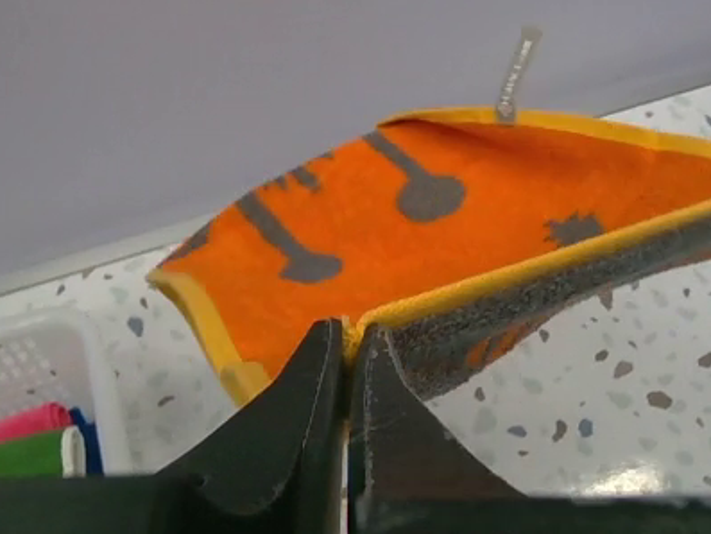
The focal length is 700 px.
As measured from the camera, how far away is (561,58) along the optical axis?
70.3 cm

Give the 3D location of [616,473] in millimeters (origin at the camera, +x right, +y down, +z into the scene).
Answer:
(209, 165, 557)

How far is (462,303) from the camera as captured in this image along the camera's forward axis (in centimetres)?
14.4

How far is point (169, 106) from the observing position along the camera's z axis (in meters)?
0.58

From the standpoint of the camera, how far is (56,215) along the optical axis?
2.100ft

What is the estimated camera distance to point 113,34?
0.50 metres

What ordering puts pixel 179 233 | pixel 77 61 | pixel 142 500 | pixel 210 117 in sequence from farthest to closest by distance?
pixel 179 233 → pixel 210 117 → pixel 77 61 → pixel 142 500

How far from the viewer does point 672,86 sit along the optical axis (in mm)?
776

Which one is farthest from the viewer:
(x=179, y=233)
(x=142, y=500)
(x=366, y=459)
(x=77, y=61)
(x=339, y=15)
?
(x=179, y=233)

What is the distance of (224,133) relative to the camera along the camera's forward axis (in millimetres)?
625

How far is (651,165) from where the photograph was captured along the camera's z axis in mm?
330

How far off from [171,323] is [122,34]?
25.5cm

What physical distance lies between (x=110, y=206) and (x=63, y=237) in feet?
0.18

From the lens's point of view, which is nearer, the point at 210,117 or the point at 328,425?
the point at 328,425

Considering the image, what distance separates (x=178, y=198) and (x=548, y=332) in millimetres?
370

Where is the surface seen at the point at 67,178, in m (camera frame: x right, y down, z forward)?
(-0.247, -0.077, 0.605)

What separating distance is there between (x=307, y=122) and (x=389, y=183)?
26.6 centimetres

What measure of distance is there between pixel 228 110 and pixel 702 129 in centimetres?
51.2

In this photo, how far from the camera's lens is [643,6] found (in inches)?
26.76

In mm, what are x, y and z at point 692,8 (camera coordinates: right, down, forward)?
(361, -277, 710)

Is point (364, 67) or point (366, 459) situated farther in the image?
point (364, 67)

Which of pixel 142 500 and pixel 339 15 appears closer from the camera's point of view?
pixel 142 500

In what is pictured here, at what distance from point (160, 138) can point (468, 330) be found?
0.51 m
